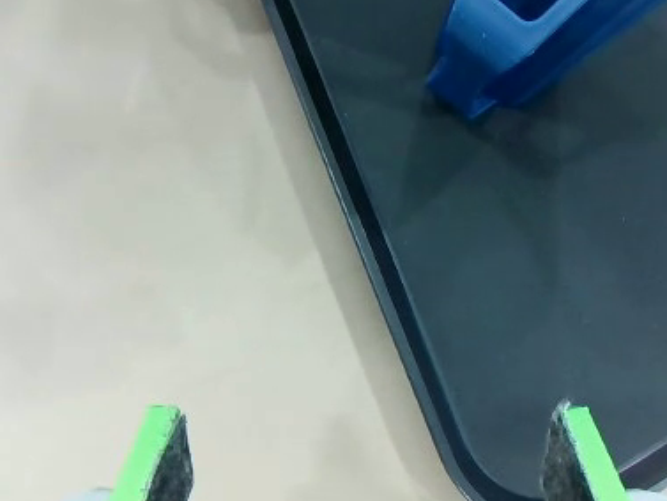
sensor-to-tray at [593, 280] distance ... 26 centimetres
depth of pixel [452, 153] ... 27 centimetres
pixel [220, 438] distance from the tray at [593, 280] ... 17 centimetres
